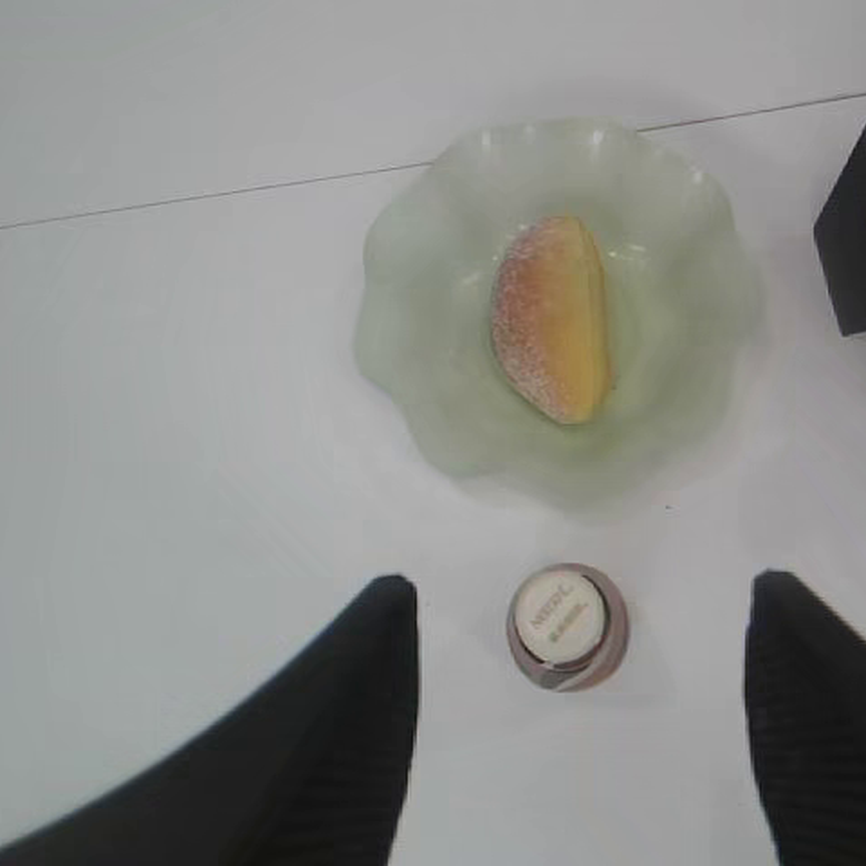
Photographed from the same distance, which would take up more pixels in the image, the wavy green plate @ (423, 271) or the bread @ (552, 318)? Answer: the wavy green plate
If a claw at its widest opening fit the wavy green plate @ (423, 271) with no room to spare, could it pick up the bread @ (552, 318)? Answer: yes
